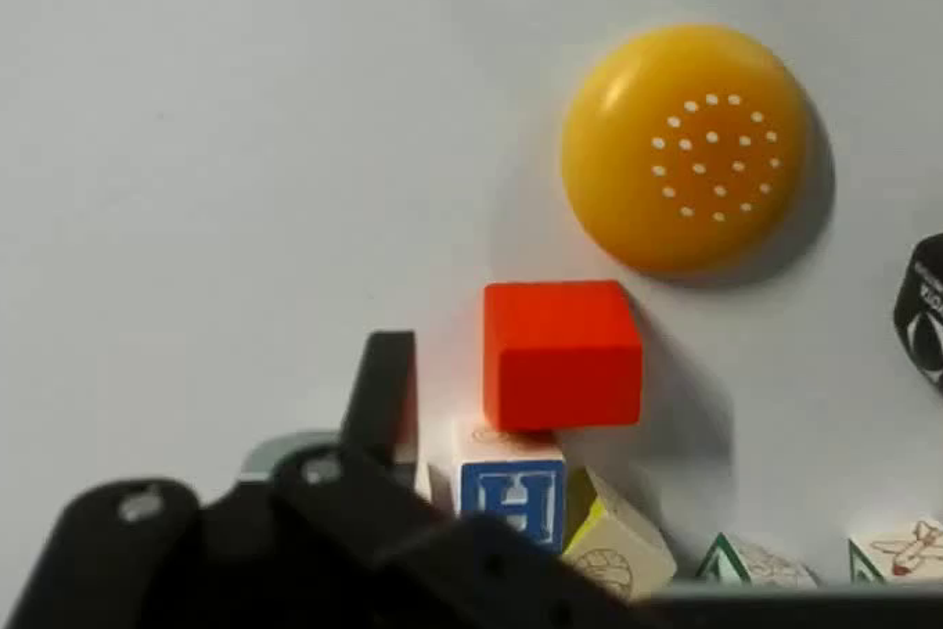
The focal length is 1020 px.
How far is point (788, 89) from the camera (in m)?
0.280
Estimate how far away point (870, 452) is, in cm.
32.6
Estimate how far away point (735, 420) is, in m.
0.318
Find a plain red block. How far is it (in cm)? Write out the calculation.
Location: (564, 355)
Opposite edges: (482, 360), (643, 356)
Size in pixels = sqrt((643 - 482)^2 + (360 - 356)^2) = 161 px
Real size ≈ 4.3 cm
Distance from the camera = focal length * real size / size in pixels = 1020 * 4.3 / 161 = 27.2 cm
